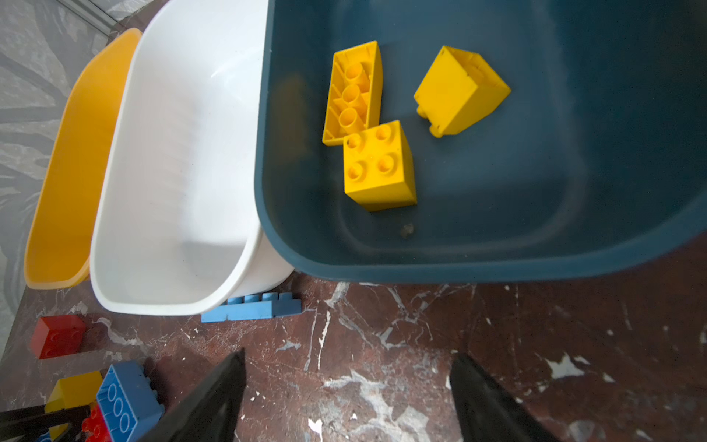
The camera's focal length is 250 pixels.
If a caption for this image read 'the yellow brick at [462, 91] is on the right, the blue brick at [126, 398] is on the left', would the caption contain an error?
No
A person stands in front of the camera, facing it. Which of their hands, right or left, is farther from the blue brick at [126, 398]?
Left
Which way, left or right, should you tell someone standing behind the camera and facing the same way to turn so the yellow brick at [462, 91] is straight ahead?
Right
